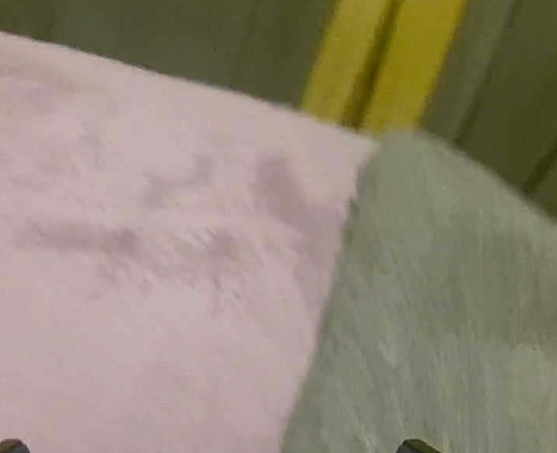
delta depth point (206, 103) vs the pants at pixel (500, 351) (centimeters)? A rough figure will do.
22

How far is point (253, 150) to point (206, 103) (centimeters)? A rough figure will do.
8

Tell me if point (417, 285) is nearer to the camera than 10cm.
nope

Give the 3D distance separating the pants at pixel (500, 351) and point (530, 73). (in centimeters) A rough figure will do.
97

